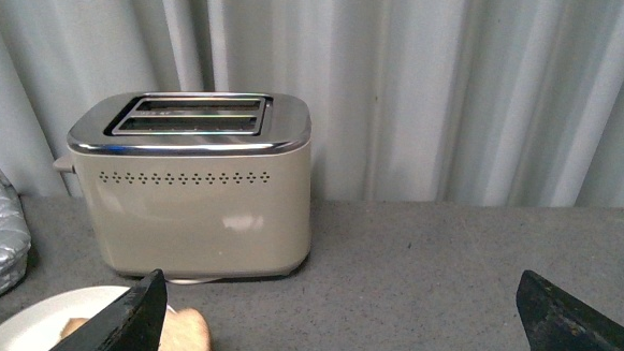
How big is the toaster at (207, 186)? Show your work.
Real size: about 23.7 cm
Opposite edges: (81, 186), (309, 186)
Size in pixels = 309 - 81 = 228 px
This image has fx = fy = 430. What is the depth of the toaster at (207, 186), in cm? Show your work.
Depth = focal length * real size / size in pixels = 430 * 23.7 / 228 = 44.7 cm
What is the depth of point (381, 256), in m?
0.549
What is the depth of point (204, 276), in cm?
49.5
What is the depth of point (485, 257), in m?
0.547
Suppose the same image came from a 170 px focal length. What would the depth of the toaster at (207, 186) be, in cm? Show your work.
Depth = focal length * real size / size in pixels = 170 * 23.7 / 228 = 17.7 cm
